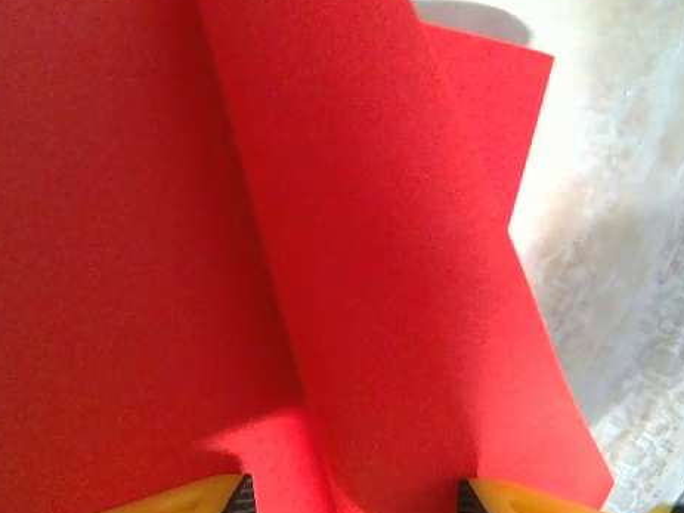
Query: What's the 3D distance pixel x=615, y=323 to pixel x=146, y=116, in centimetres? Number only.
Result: 19.1
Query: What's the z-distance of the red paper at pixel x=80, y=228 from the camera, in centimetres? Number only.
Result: 6.2
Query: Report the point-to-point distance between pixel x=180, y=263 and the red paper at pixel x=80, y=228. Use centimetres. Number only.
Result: 1.3
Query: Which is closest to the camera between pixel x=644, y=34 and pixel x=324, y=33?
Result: pixel x=324, y=33
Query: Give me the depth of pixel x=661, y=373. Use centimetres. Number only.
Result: 28.9
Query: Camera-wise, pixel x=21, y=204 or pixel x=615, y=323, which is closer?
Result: pixel x=21, y=204
